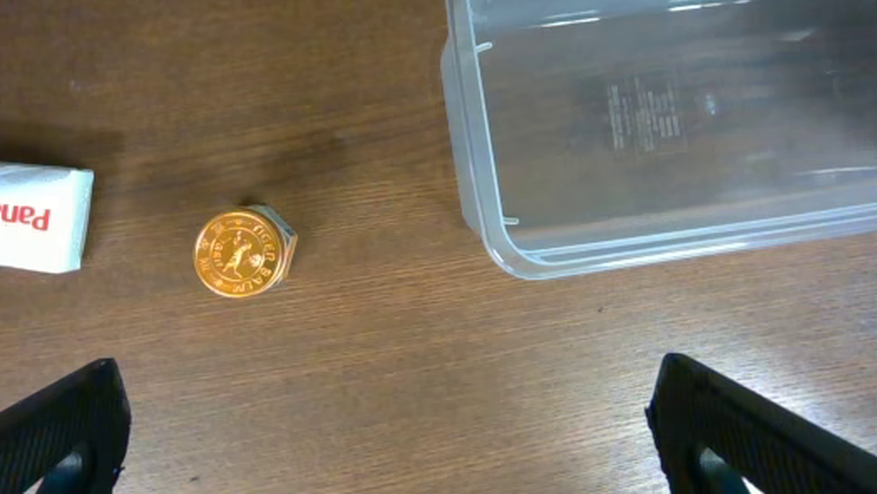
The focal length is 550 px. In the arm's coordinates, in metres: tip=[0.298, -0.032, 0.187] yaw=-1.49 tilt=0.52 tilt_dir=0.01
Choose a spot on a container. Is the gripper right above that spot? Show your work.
Container: at (685, 57)
Spot straight below the gripper: (377, 280)
Error right in the image ≈ 0.173 m
Error up in the image ≈ 0.127 m
Image right, in the arm's axes = (cos(yaw), sin(yaw)) = (cos(-1.49), sin(-1.49)) = (0.081, -0.997)
Image up, in the arm's axes = (-sin(yaw), cos(yaw)) = (0.997, 0.081)
Move = error right × image right + error up × image up = 0.173 × (0.081, -0.997) + 0.127 × (0.997, 0.081) = (0.141, -0.162) m
New position = tip + move = (0.298, -0.032) + (0.141, -0.162) = (0.439, -0.194) m
Length of the move = √(0.141² + (-0.162)²) = 0.215 m
Lined up (within 0.02 m)? 0.215 ≥ 0.02, so no
